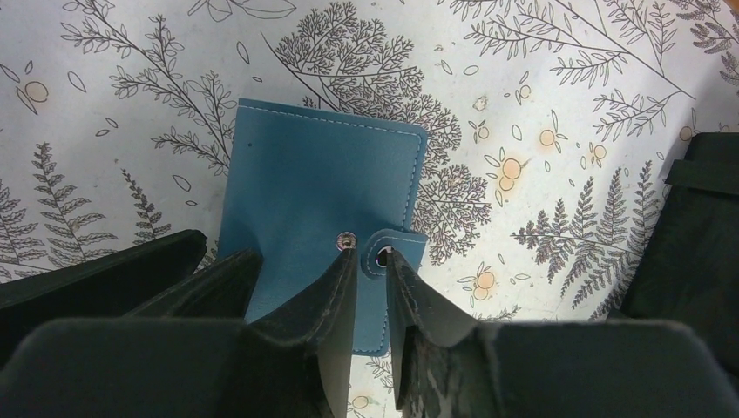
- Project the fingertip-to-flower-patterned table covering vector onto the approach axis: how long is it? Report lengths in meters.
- 0.083 m
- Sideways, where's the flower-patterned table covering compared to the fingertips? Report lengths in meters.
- 0.094 m right
